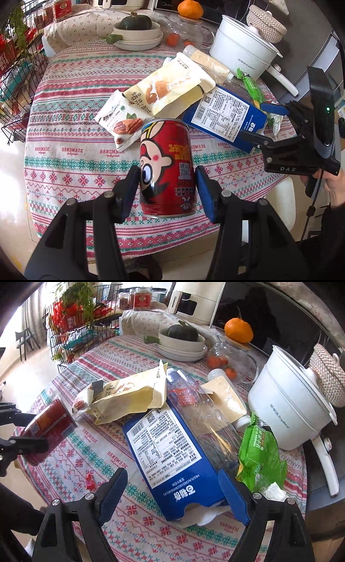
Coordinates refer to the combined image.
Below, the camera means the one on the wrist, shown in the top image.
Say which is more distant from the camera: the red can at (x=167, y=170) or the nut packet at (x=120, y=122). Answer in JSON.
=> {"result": "nut packet"}
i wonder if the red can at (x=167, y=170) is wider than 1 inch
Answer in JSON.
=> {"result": true}
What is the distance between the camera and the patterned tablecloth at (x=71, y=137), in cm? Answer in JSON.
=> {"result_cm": 18.2}
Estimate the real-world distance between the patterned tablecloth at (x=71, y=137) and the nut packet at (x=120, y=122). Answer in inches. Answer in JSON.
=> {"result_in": 3.9}
